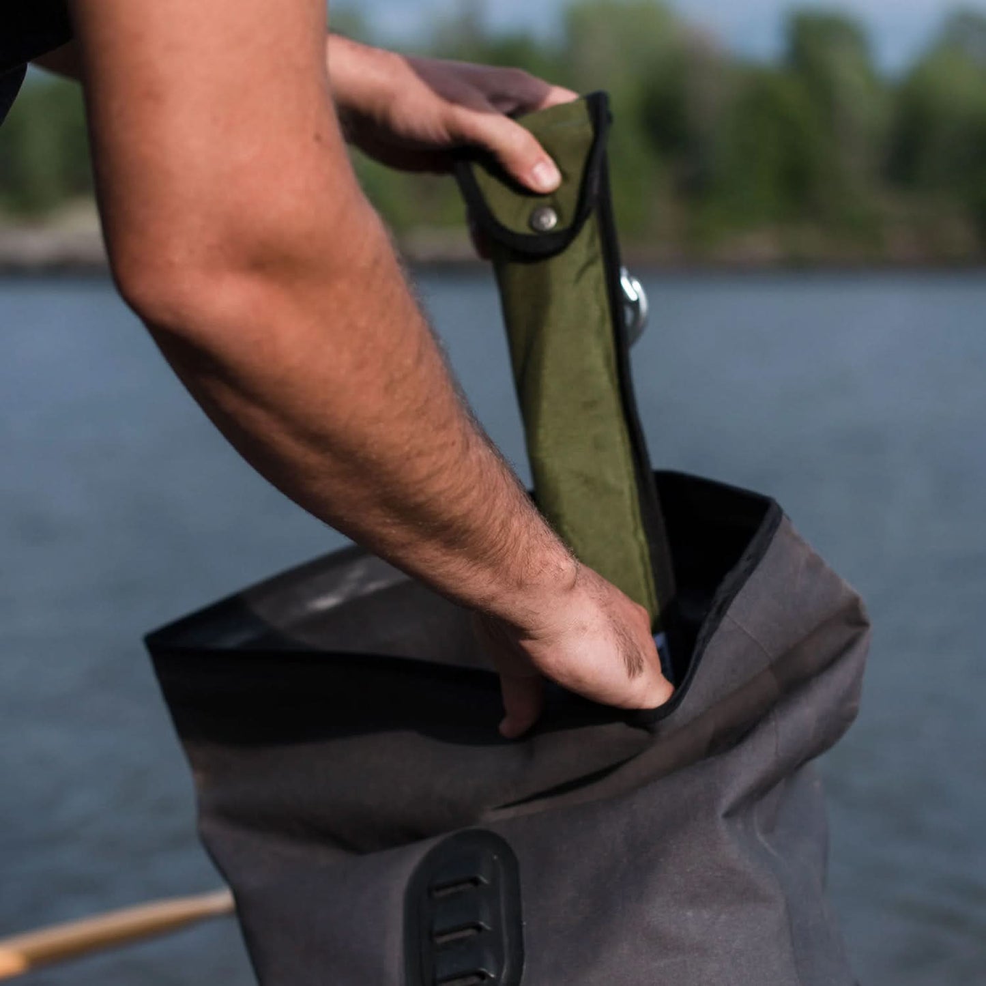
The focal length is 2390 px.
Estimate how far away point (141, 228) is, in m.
1.084
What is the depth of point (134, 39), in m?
1.051
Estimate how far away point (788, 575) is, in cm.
132.9
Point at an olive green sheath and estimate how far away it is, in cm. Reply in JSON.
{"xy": [575, 349], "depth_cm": 145.4}
